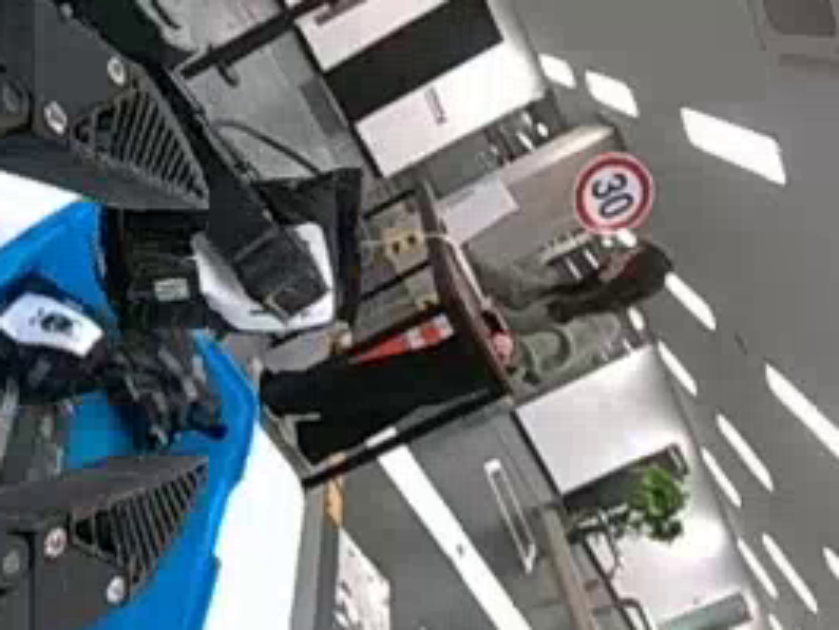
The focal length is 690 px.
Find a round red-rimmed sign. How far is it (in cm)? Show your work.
Pixel: (612, 191)
Edges: (574, 193), (653, 193)
Size in pixels = 653 - 574 = 79 px
Real size ~ 43.5 cm
Depth = focal length * real size / size in pixels = 690 * 43.5 / 79 = 379.9 cm
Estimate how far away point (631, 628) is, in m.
7.898
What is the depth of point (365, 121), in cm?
802.8
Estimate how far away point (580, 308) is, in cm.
240.9
